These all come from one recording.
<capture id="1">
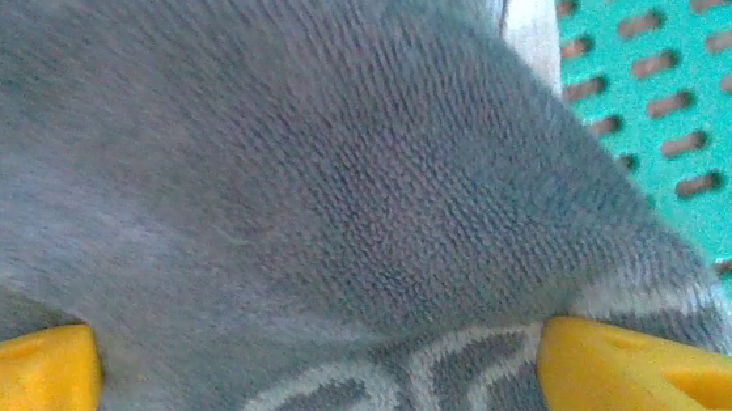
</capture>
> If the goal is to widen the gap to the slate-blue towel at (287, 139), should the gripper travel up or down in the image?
Down.
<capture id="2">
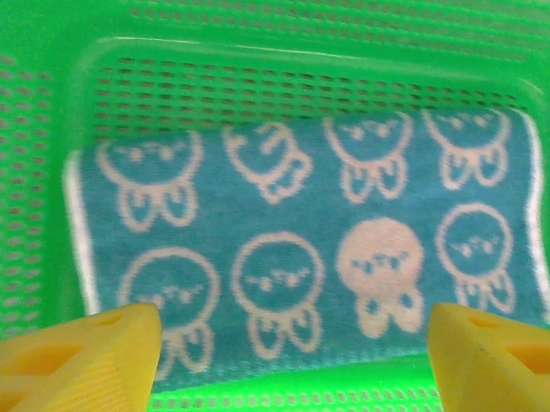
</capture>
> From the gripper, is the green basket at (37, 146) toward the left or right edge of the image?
Left.
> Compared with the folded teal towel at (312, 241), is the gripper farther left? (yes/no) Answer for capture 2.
Yes.
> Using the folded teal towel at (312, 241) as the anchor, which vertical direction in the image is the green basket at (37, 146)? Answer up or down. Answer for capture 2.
Up.
